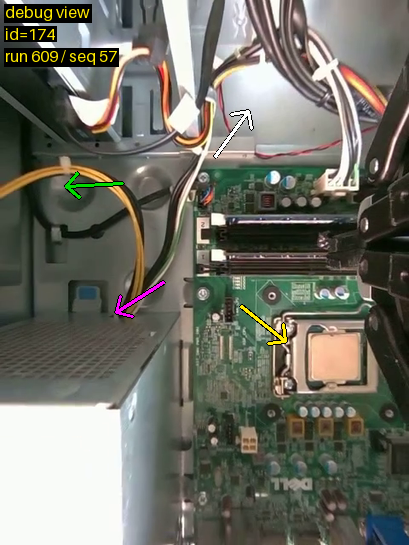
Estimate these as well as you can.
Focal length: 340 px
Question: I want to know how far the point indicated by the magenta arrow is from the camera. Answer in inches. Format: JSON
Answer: {"answer_in": 8.8}

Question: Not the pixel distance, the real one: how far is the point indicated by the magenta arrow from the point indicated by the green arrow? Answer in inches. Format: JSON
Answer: {"answer_in": 3.5}

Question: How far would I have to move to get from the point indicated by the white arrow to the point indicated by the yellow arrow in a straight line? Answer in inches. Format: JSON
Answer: {"answer_in": 6.0}

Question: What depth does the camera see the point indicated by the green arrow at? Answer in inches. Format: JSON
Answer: {"answer_in": 8.7}

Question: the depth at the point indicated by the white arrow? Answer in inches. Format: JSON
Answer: {"answer_in": 8.8}

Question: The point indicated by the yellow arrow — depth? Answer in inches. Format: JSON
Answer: {"answer_in": 8.3}

